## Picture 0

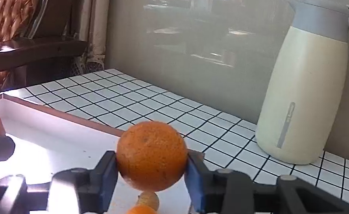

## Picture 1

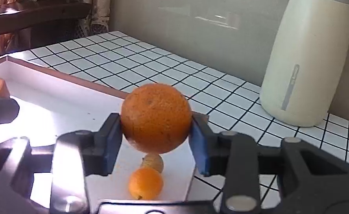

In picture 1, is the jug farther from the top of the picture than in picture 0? no
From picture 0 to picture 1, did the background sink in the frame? no
